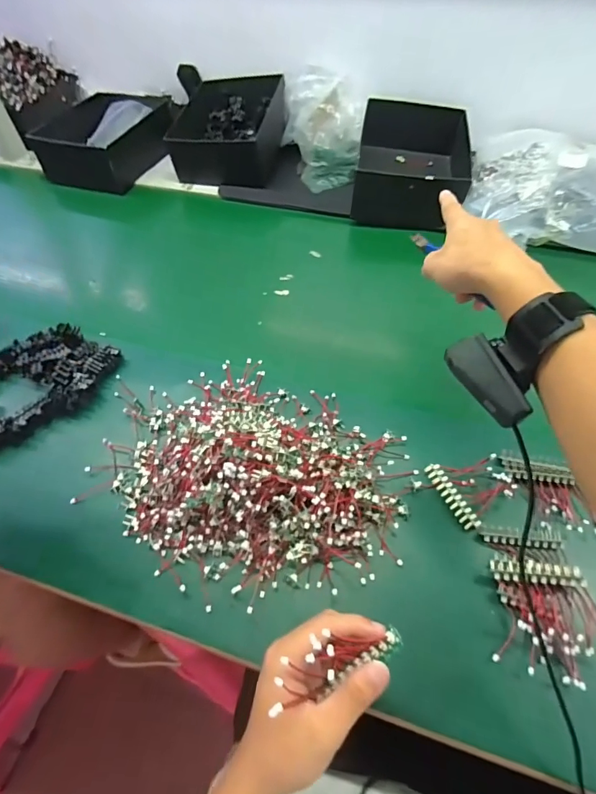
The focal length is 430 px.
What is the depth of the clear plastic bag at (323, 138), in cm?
82.7
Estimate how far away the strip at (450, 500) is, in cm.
43.1
